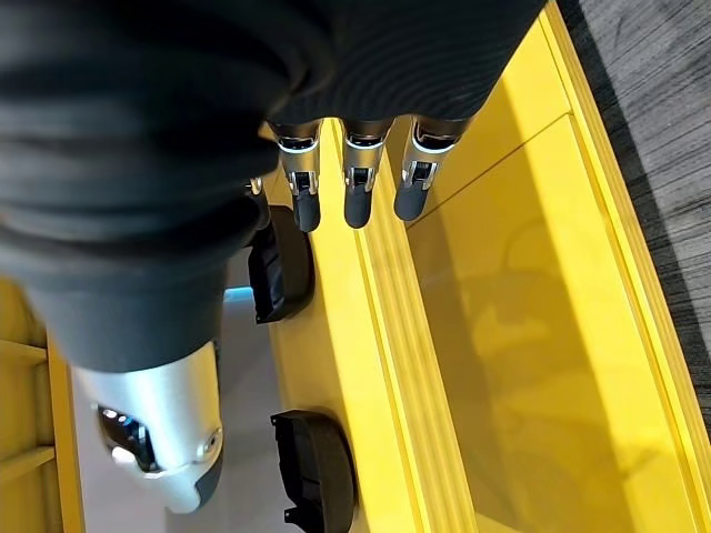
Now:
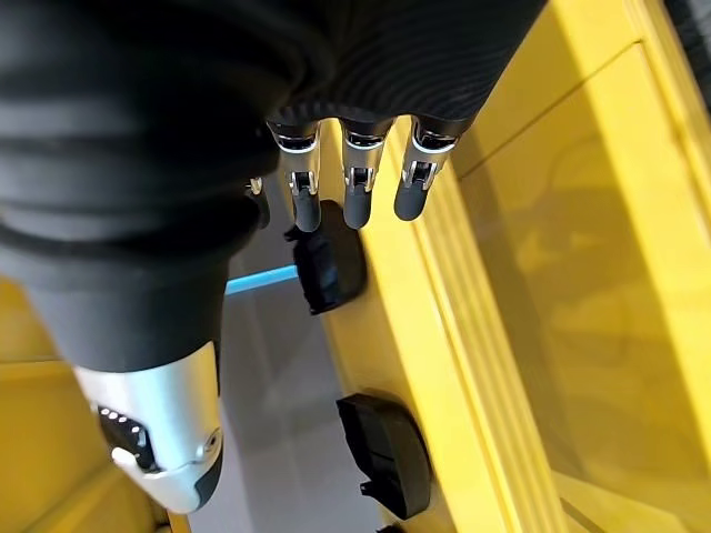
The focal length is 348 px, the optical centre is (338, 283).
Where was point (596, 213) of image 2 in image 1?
[530, 259]
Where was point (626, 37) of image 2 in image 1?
[559, 107]
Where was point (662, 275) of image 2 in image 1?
[583, 318]
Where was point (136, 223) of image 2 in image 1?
on the gripper
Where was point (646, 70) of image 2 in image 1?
[573, 137]
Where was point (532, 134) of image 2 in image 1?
[481, 185]
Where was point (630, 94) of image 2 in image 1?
[560, 157]
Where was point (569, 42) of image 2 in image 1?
[514, 109]
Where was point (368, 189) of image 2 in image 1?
on the gripper
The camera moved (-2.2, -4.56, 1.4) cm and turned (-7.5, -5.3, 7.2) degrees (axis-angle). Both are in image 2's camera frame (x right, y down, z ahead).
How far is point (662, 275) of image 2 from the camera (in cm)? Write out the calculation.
Match in image 1: (583, 318)
Lens distortion: small
With the camera's turn undone = (583, 318) rotated by (7.5, 5.3, -7.2) degrees = (635, 238)
Shift in y = 238 - 275 = -37 px
Pixels from centre = 238 - 283 = -45 px
Depth = (focal length * move down - pixels from centre * move ahead) / shift = (348 * (-4.56) - (-45) * 1.4) / (-37) = (-1586.88 - (-63)) / (-37) = -1523.88 / (-37) = 41.2 cm
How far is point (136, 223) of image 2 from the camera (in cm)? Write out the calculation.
Match in image 1: it moves with the camera, so can't triangulate
Estimated depth: about 5.1 cm
